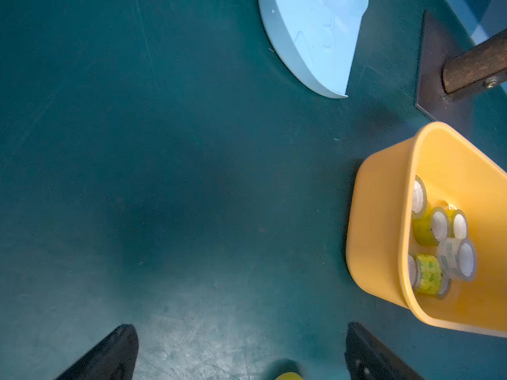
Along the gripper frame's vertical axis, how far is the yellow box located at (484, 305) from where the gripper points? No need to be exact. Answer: 128 mm down
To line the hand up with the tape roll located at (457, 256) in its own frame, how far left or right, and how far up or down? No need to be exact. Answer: 233 mm to the right and 63 mm down
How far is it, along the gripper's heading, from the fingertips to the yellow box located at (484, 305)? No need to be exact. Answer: 112 mm
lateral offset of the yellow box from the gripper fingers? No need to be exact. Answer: 291 mm to the right
